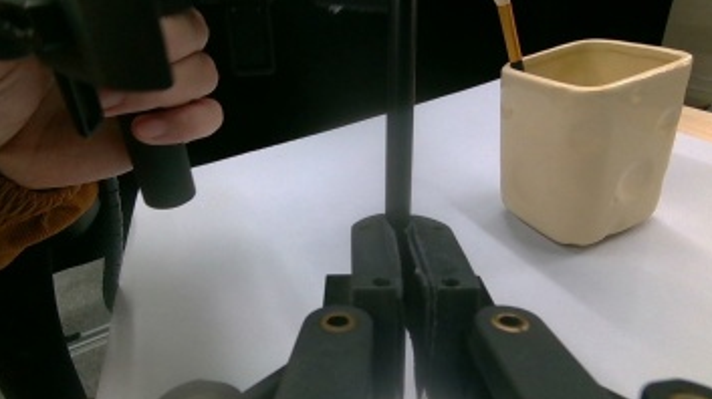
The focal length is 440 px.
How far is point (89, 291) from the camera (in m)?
1.584
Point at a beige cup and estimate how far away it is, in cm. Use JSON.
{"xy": [587, 136], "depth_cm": 23.9}
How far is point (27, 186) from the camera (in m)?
0.206
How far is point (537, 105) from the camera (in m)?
0.257
